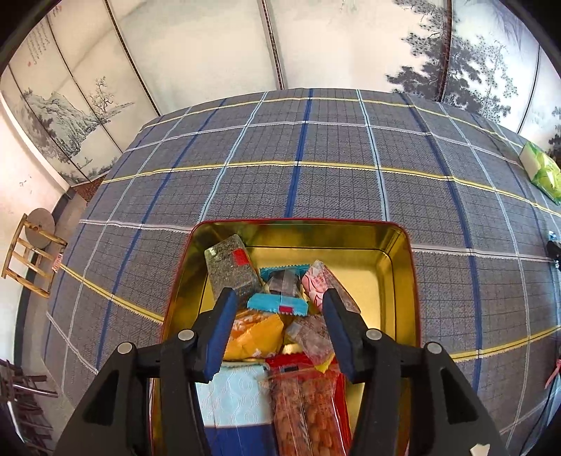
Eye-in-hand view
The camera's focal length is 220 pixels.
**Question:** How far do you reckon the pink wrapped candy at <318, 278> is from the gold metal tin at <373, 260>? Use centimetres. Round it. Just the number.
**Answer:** 7

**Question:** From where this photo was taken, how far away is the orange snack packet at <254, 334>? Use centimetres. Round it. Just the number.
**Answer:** 14

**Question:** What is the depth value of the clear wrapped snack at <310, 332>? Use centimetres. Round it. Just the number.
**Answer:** 13

